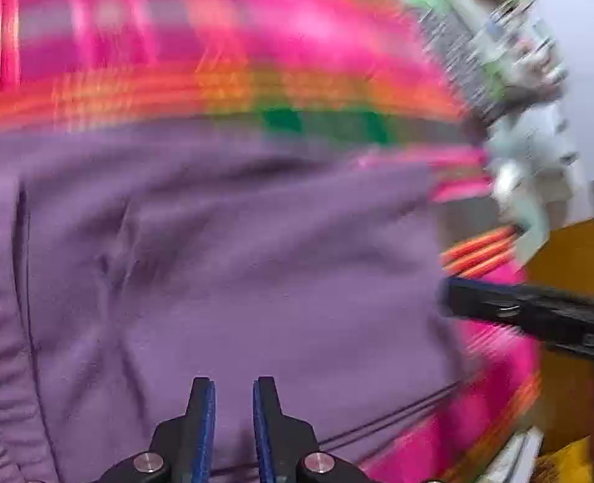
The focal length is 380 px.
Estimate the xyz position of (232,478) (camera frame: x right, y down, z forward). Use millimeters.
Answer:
(-25, 103, 140)

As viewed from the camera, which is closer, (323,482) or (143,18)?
(323,482)

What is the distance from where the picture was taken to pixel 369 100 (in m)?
0.267

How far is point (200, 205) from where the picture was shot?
0.508ft

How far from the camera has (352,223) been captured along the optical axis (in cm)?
20.0

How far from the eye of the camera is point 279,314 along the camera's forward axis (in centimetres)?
16.8

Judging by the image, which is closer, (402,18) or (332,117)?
(332,117)

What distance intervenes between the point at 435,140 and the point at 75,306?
29.3 cm

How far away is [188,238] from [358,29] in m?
0.258

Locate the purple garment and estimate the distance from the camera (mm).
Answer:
(128, 300), 133 mm

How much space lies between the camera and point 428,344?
220 mm

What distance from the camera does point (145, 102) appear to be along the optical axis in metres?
0.172

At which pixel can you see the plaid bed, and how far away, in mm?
[115,9], 178 mm

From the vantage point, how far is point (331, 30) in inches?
10.75

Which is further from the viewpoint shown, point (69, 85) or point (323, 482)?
point (69, 85)

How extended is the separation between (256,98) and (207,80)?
3.1 cm

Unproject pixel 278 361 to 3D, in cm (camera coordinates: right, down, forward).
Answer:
(-0.7, 5.3, 16.1)

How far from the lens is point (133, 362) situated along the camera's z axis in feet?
0.417

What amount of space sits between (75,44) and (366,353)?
0.227m
